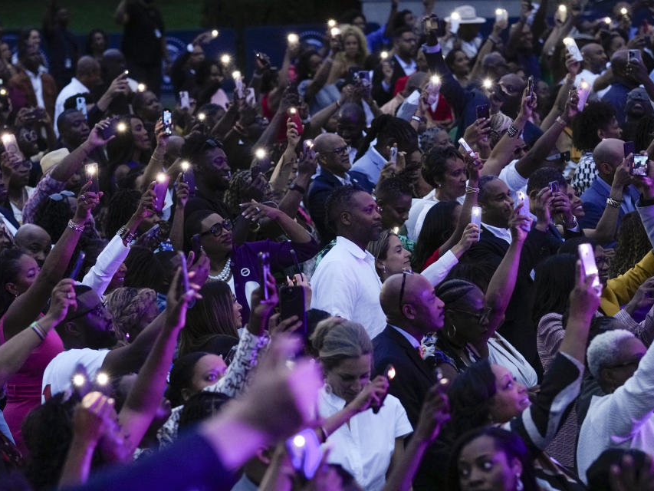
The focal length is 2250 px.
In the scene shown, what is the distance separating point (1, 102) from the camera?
21519 mm

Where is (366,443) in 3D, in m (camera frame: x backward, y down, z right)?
(-9.10, 0.80, 0.16)

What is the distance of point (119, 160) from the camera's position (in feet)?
63.5

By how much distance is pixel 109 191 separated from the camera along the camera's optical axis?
1853 cm

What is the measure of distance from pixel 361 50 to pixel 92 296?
1569cm

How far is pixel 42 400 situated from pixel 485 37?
2464 cm

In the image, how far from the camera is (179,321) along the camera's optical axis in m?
7.75

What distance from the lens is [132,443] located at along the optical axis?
779 centimetres

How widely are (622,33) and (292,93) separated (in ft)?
27.3

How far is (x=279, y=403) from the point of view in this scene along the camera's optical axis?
163 inches

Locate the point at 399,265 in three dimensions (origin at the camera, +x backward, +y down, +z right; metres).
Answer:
(-12.47, 0.11, 0.40)

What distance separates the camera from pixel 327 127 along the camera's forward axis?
844 inches

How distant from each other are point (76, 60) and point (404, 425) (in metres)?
24.1

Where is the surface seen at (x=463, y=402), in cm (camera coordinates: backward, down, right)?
(-877, 61, 53)

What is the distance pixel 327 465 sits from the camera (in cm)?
696

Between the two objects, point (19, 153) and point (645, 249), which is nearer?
point (645, 249)

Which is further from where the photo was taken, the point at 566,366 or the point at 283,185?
the point at 283,185

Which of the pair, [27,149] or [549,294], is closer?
[549,294]

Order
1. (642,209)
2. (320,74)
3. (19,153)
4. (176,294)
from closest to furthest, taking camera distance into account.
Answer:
1. (176,294)
2. (642,209)
3. (19,153)
4. (320,74)

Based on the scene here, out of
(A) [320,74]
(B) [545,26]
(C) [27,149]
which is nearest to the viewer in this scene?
(C) [27,149]

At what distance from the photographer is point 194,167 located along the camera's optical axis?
16444mm

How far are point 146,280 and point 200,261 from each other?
4284 millimetres

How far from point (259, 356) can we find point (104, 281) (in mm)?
3765
